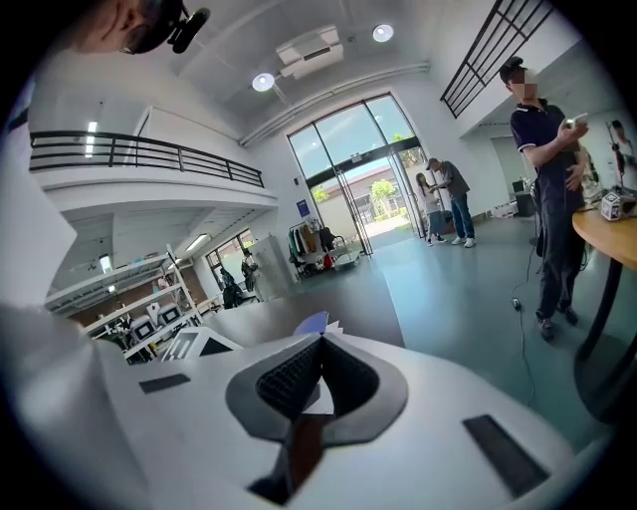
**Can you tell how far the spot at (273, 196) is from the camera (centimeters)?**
I'd estimate 397.5 centimeters.

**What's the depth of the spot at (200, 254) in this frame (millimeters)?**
Looks like 5113 millimeters.

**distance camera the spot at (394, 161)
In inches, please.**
Looks like 118.4 inches.

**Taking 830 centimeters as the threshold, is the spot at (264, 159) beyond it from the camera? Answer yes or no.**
no

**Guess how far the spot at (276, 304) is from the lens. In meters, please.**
It's 0.773 meters away.

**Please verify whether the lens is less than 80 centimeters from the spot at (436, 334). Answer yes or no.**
no

